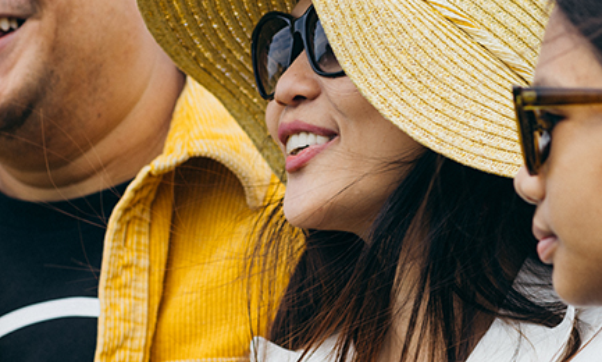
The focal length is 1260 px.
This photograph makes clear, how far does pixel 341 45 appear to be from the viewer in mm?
2243

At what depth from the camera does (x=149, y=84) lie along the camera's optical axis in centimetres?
323

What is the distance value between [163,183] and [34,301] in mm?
408

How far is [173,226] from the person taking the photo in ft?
9.67

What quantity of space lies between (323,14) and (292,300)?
0.72 metres

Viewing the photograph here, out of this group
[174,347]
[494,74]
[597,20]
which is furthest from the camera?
[174,347]

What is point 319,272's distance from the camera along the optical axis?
8.80 feet

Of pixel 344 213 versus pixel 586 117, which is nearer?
pixel 586 117

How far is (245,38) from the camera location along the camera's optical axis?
2883 mm

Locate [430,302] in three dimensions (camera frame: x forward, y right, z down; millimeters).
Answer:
(2402, 247, 231)

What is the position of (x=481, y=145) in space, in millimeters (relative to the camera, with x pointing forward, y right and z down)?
(2211, 319, -63)

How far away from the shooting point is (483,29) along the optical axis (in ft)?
7.74

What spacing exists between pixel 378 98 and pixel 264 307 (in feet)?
2.46

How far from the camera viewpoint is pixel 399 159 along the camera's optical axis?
2.38 m

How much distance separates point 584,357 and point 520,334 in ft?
0.43

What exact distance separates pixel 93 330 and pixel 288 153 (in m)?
0.73

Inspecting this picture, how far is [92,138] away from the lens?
3154 millimetres

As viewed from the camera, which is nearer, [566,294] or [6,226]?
[566,294]

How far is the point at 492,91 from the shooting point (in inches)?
90.2

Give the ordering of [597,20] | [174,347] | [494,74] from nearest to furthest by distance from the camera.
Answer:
1. [597,20]
2. [494,74]
3. [174,347]

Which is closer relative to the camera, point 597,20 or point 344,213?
point 597,20

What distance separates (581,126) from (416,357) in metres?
0.93

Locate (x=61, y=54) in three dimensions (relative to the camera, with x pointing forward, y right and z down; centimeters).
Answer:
(309, -58, -31)
